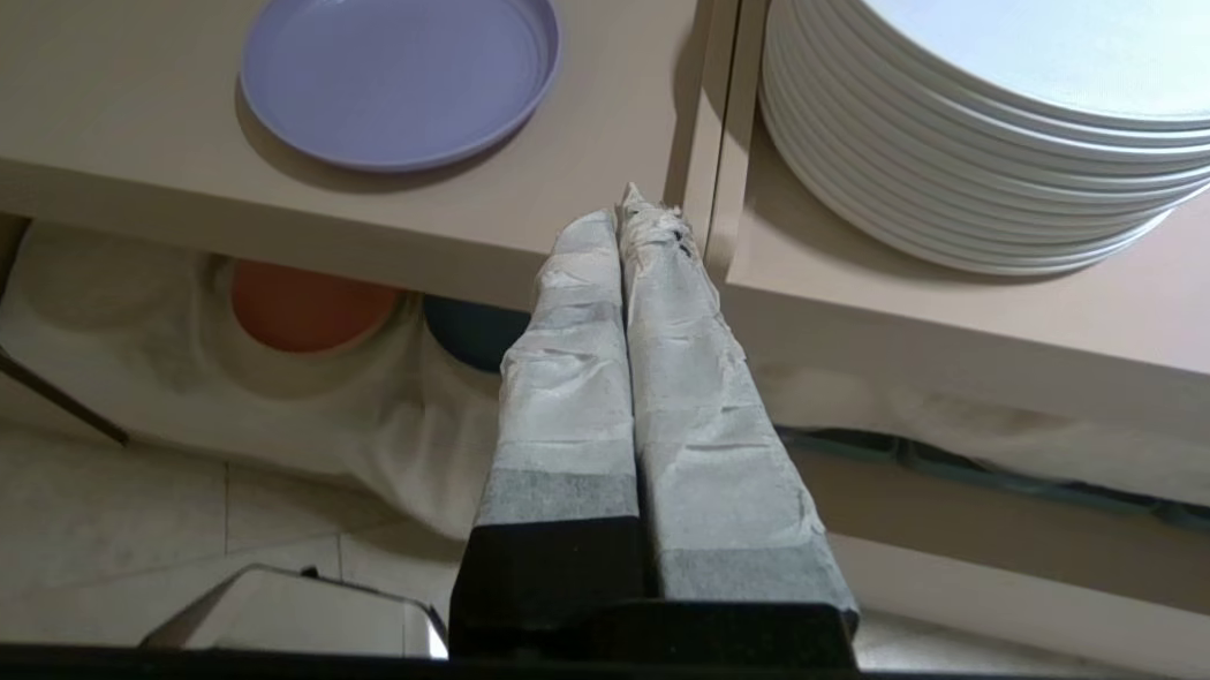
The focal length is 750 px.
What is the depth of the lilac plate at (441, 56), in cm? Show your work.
Actual span ≈ 19.0 cm
Edge pixels: (244, 56), (558, 56)
Apparent span = 558 − 244 = 314 px
Distance from the camera = focal length × actual span ÷ apparent span = 750 × 19.0 ÷ 314 = 45.4 cm
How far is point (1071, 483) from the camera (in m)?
0.800
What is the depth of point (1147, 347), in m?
0.376
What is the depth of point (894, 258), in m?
0.401
